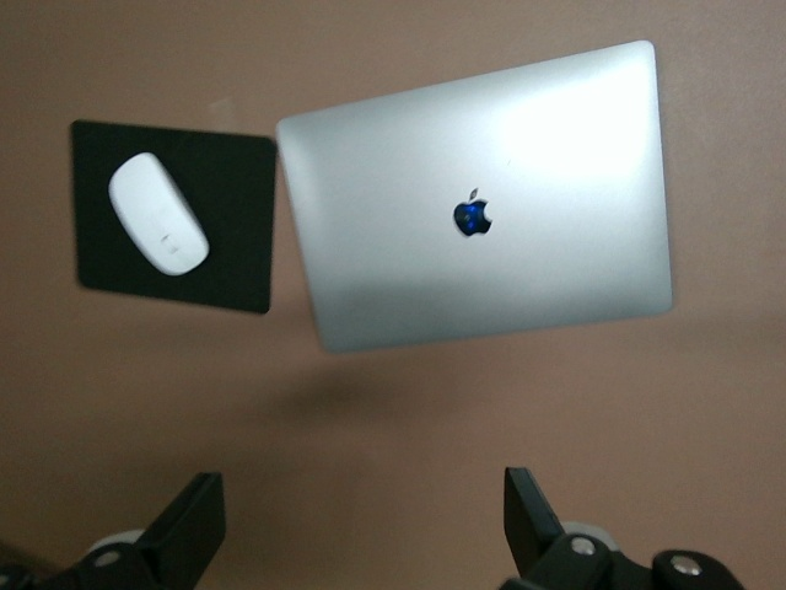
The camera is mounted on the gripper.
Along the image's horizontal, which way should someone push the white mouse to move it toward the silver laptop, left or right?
right
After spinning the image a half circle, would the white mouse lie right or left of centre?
right
